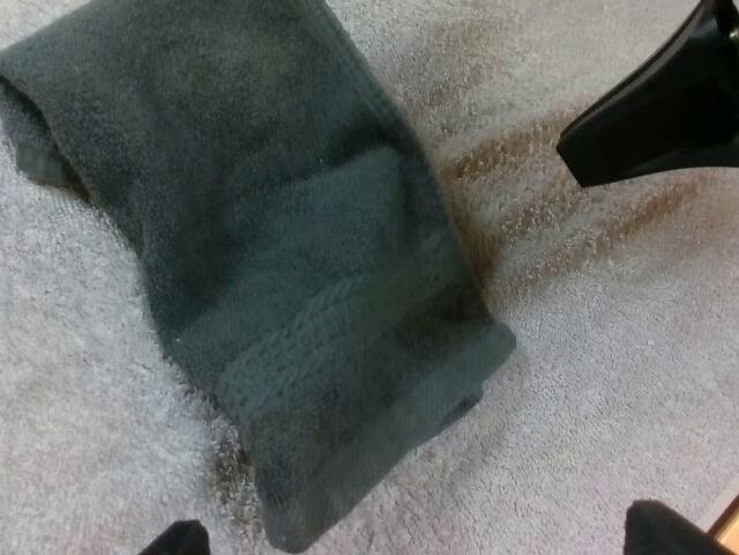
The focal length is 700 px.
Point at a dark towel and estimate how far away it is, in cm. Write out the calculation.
Location: (229, 127)
Edge pixels: (150, 302), (408, 128)
Size in pixels = √((408 - 150)² + (302 - 128)²) = 311 px
Physical size ≈ 14.3 cm
Distance = focal length · physical size / size in pixels = 700 · 14.3 / 311 = 32.2 cm
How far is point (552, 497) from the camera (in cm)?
30.8
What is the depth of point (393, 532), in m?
0.28
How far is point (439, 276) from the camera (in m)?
0.32
